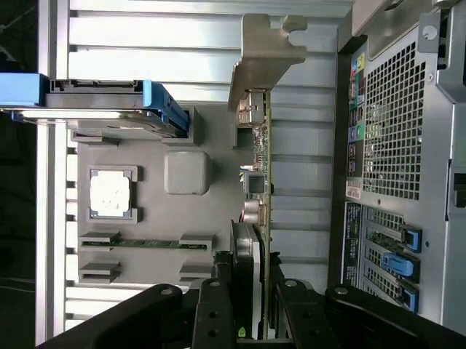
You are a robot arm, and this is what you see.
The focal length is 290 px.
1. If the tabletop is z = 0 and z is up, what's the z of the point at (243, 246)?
200 millimeters
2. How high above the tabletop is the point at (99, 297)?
0 millimeters
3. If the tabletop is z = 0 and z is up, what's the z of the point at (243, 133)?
21 millimeters
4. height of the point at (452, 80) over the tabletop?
154 millimeters
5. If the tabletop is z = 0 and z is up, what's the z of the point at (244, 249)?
202 millimeters
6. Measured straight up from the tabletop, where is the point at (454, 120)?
169 millimeters
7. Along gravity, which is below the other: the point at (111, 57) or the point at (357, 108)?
the point at (111, 57)
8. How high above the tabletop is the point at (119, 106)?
155 millimeters
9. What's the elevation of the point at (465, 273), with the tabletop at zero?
169 millimeters
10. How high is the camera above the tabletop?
333 millimeters
